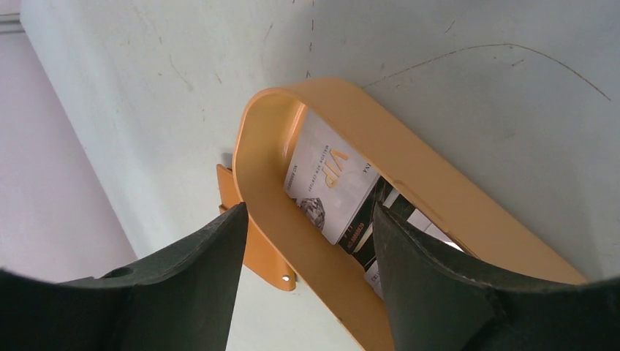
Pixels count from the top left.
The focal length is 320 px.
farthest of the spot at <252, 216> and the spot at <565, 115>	The spot at <252, 216>.
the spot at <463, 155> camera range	14 cm.
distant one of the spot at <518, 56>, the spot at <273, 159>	The spot at <273, 159>.
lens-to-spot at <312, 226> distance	21 cm.
